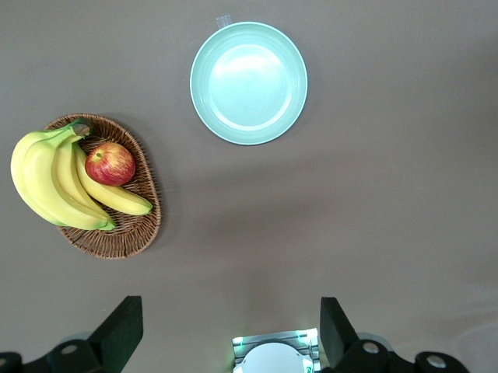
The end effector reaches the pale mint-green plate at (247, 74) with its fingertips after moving 0 centimeters to the right, 23 centimeters up and 37 centimeters forward.
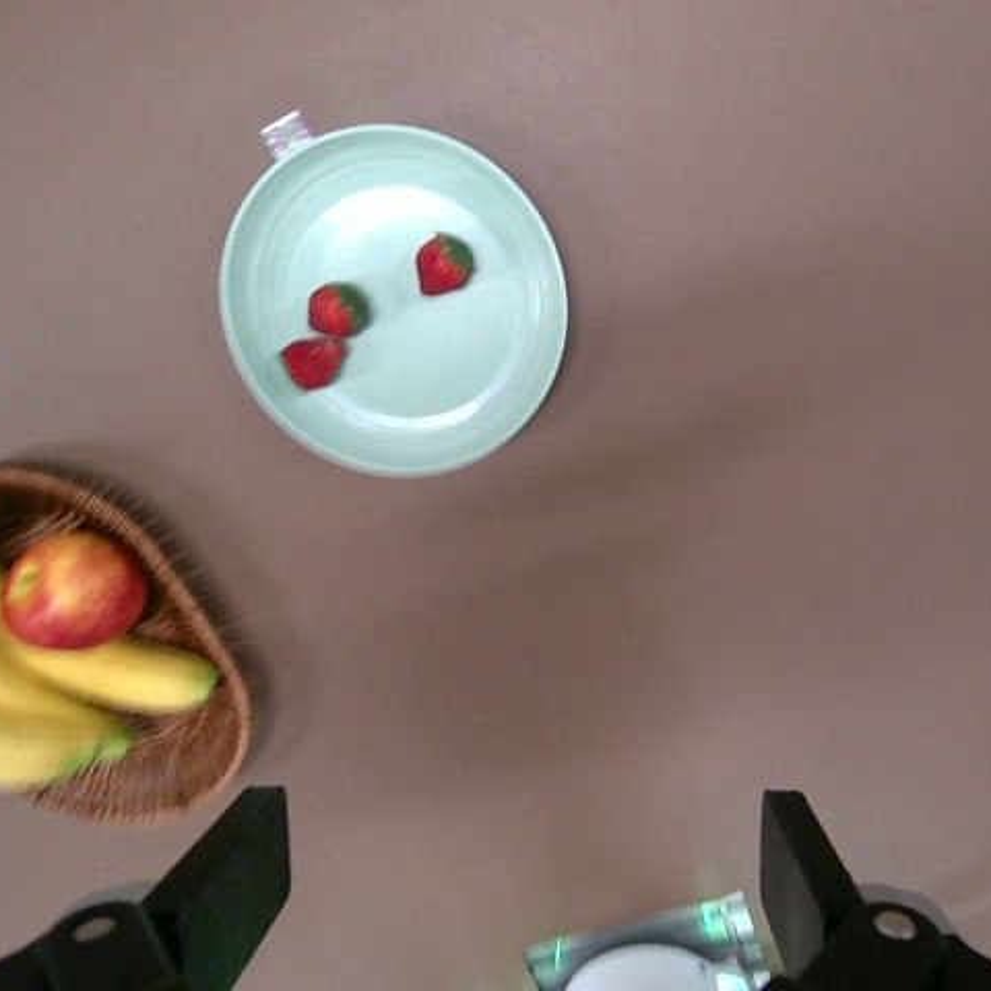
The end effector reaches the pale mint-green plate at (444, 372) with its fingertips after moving 7 centimeters to the left, 11 centimeters up and 34 centimeters forward.
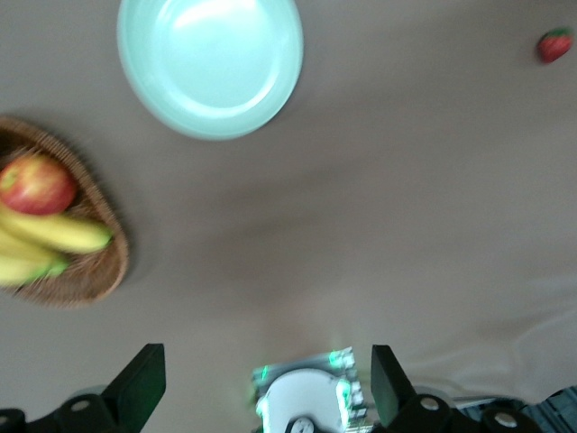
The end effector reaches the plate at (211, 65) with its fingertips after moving 8 centimeters to the left, 22 centimeters up and 27 centimeters forward.
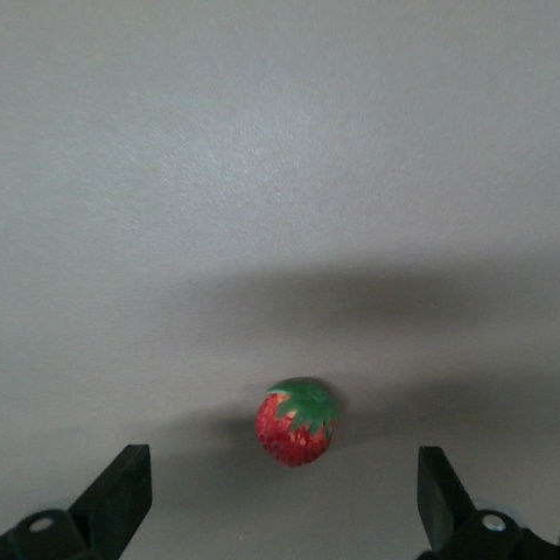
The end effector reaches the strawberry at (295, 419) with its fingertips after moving 0 centimeters to the right, 1 centimeter up and 1 centimeter forward.
